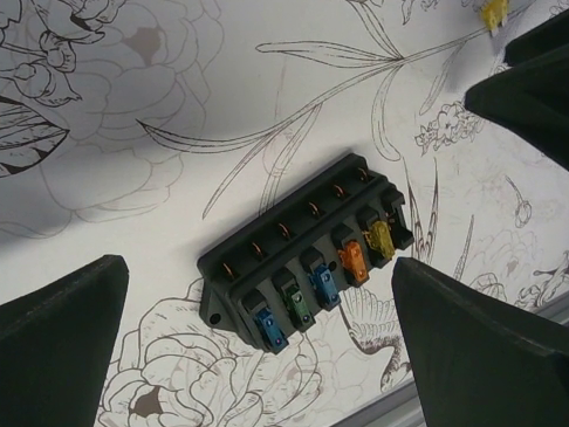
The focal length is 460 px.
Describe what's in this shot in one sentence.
A black fuse box holding blue, green, orange and yellow blade fuses sits on a white surface with a floral line pattern, with dark gripper parts at the edges of the view.
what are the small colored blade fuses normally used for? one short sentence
They protect electrical circuits by breaking the connection when the current gets too high.
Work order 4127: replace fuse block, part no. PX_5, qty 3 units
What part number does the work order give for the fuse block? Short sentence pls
The part number for the fuse block is PX_5.
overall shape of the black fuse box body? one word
Rectangular
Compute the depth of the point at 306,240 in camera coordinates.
19.5cm
